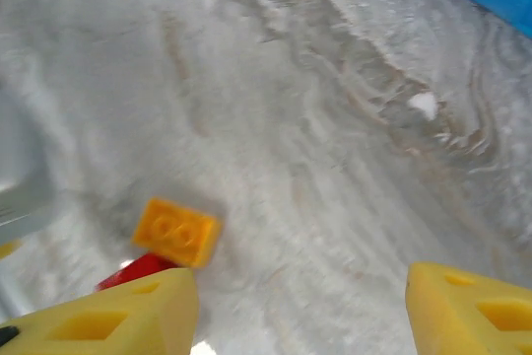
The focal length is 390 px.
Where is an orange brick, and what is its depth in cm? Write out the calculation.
Pixel: (182, 235)
Endpoints: (142, 219), (213, 247)
Span in the image = sqrt((213 - 142)^2 + (247 - 219)^2) = 76 px
Real span: about 5.0 cm
Distance = focal length * real span / span in the image = 390 * 5.0 / 76 = 25.7 cm
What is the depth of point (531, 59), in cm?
27.6
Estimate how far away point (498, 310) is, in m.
0.07
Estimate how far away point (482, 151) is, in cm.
26.0
